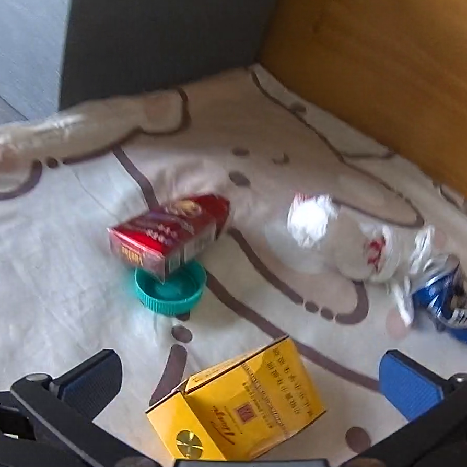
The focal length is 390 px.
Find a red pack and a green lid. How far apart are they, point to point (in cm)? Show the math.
Red pack: at (171, 234), depth: about 26.0 cm
Green lid: at (172, 289), depth: about 26.3 cm
Difference across the image: about 3.7 cm
Depth difference = 26.3 - 26.0 = 0.3 cm
Straight-line distance = sqrt(difference across the image^2 + depth difference^2) = sqrt(3.7^2 + 0.3^2) = 3.7 cm
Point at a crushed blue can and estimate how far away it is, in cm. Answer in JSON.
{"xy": [463, 305], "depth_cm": 31.2}
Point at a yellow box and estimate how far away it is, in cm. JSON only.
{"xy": [238, 404], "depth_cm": 20.0}
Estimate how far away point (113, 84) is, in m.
0.372
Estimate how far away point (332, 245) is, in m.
0.300
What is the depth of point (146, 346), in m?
0.237
